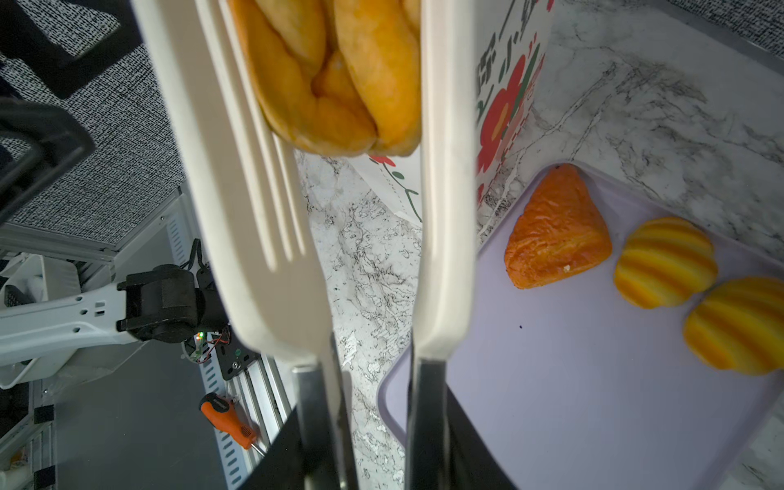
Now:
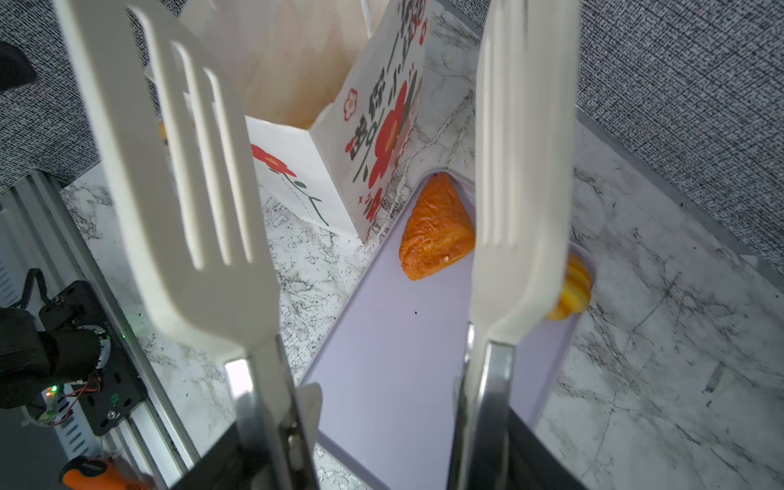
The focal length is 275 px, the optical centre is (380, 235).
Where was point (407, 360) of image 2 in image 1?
[506, 378]
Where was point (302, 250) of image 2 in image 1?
[397, 244]
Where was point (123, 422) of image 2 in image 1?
[242, 373]
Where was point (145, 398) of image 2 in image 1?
[258, 358]
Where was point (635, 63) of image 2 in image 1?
out of view
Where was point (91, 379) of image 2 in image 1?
[224, 332]
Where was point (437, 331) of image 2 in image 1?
[547, 353]
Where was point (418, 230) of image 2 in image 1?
[532, 231]
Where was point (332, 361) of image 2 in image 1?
hidden
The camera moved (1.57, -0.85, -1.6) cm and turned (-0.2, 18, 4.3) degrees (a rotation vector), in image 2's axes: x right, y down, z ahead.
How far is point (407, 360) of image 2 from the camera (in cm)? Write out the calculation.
Match in image 1: (506, 378)
Lens distortion: small, but non-square pixels can throw off triangulation
Depth by eye ≈ 36.0 cm
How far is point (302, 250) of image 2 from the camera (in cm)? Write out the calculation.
Match in image 1: (397, 244)
Lens distortion: small
Without the rotation = (397, 244) rotated by (0.2, -18, -4.3) degrees = (310, 245)
Parallax in x = 310 − 302 = 8 px, too small to triangulate
Depth by eye ≈ 40.6 cm
